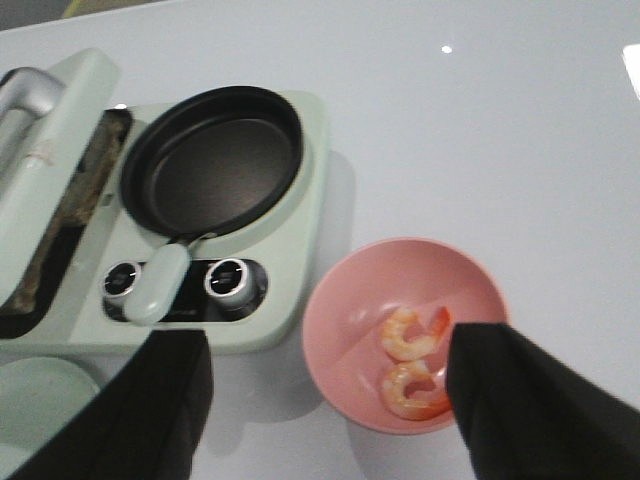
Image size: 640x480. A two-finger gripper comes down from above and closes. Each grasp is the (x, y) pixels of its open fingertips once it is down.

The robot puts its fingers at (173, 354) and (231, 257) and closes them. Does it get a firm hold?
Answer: No

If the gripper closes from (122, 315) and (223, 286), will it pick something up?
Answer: Yes

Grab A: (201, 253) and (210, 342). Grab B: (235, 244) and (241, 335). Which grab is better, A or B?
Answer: B

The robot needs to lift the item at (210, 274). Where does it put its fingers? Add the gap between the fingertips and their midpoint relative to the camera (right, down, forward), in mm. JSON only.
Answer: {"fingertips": [[229, 250], [245, 326]], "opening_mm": 67, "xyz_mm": [-59, 42, 358]}

